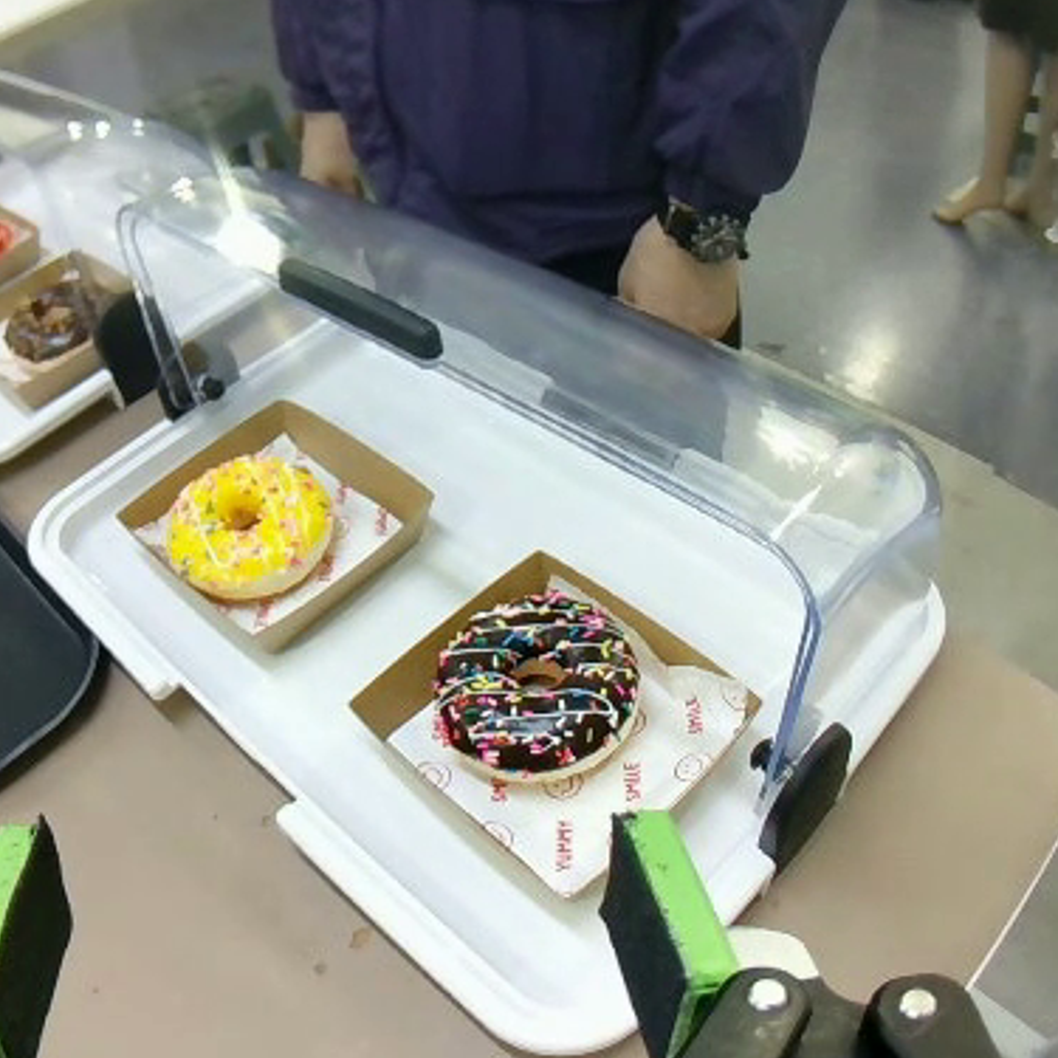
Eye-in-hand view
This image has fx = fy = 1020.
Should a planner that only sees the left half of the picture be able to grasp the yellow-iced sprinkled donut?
yes
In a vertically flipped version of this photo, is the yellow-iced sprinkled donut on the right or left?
left
